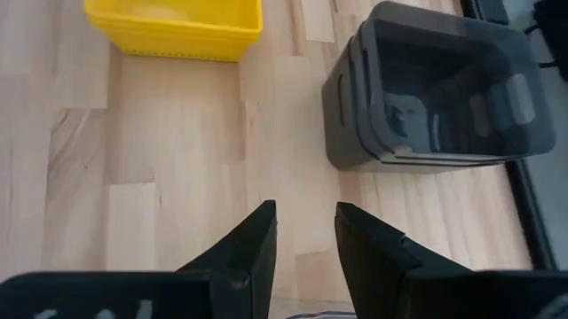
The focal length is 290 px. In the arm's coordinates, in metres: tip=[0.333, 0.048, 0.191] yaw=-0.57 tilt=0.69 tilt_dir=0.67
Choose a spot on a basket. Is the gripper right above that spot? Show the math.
Basket: pixel (192, 29)
Where the gripper would land: (242, 232)
Offset right in the picture ~ -0.063 m
Offset up in the picture ~ 0.177 m
Picture right, in the arm's axes = (cos(yaw), sin(yaw)) = (cos(-0.57), sin(-0.57)) = (0.842, -0.540)
Picture up, in the arm's axes = (-sin(yaw), cos(yaw)) = (0.540, 0.842)
Move = offset right * picture right + offset up * picture up = -0.063 * (0.842, -0.540) + 0.177 * (0.540, 0.842) = (0.043, 0.183) m
New position = tip + move = (0.333, 0.048) + (0.043, 0.183) = (0.376, 0.231) m
Length of the move = sqrt(0.043**2 + 0.183**2) = 0.188 m
Lined up (within 0.02 m)? 0.188 >= 0.02, so no
